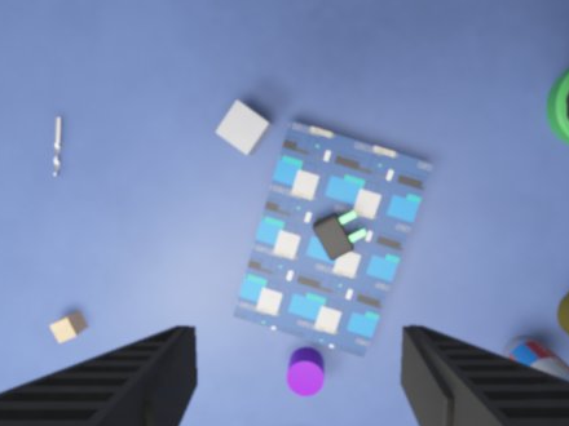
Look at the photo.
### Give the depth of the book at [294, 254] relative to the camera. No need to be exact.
416 millimetres

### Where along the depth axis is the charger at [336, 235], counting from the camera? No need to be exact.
384 millimetres

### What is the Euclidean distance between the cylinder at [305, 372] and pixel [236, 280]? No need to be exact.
130 millimetres

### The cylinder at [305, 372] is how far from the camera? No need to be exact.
421 millimetres

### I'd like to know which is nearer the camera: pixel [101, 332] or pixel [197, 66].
pixel [197, 66]

